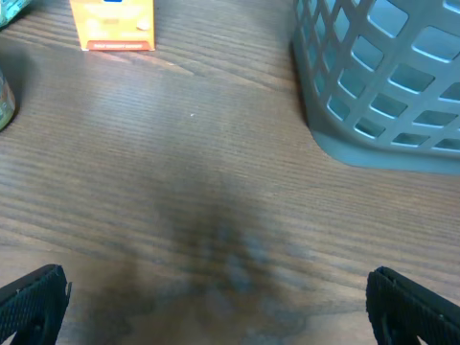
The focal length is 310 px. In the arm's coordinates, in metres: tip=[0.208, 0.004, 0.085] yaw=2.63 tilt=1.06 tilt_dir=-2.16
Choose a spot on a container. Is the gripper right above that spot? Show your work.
Container: at (408, 63)
Where the gripper would land: (189, 329)
Error right in the picture: about 0.108 m
Error up in the picture: about 0.124 m
Picture right, in the arm's axes = (cos(yaw), sin(yaw)) = (cos(2.63), sin(2.63)) = (-0.872, 0.490)
Picture up, in the arm's axes = (-sin(yaw), cos(yaw)) = (-0.490, -0.872)
Move = error right * picture right + error up * picture up = 0.108 * (-0.872, 0.490) + 0.124 * (-0.490, -0.872) = (-0.155, -0.055) m
Target = tip + move = (0.208, 0.004) + (-0.155, -0.055) = (0.053, -0.051) m
Distance to move = sqrt((-0.155)^2 + (-0.055)^2) = 0.164 m
Lined up (within 0.02 m)? 0.164 >= 0.02, so no
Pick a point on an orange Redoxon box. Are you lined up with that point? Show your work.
Orange Redoxon box: at (114, 22)
Where the gripper would land: (189, 329)
Error right in the picture: about -0.082 m
Error up in the picture: about 0.234 m
Picture right, in the arm's axes = (cos(yaw), sin(yaw)) = (cos(2.63), sin(2.63)) = (-0.872, 0.490)
Picture up, in the arm's axes = (-sin(yaw), cos(yaw)) = (-0.490, -0.872)
Move = error right * picture right + error up * picture up = -0.082 * (-0.872, 0.490) + 0.234 * (-0.490, -0.872) = (-0.043, -0.244) m
Target = tip + move = (0.208, 0.004) + (-0.043, -0.244) = (0.165, -0.240) m
Distance to move = sqrt((-0.043)^2 + (-0.244)^2) = 0.248 m
Lined up (within 0.02 m)? 0.248 >= 0.02, so no
